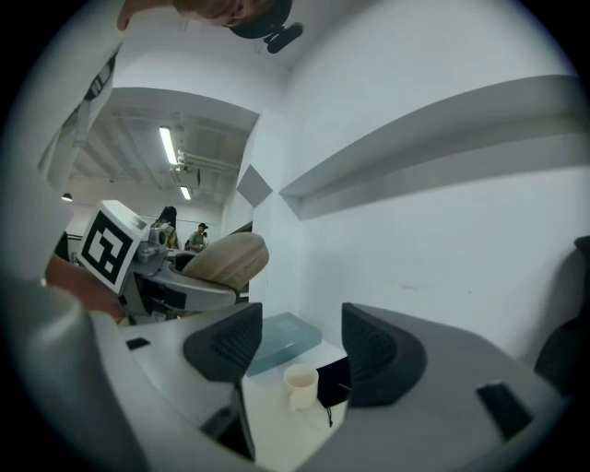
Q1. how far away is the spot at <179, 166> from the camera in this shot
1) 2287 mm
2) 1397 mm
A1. 1)

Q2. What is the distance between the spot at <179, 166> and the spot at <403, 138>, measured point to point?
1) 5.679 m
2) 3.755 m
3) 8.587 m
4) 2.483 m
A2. 2)

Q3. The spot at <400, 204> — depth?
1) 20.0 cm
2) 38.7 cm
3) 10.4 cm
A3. 2)

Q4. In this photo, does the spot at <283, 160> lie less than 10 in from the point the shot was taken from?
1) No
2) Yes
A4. 1)

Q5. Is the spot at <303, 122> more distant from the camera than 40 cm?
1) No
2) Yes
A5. 2)

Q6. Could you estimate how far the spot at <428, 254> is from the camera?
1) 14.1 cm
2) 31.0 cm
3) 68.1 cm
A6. 2)

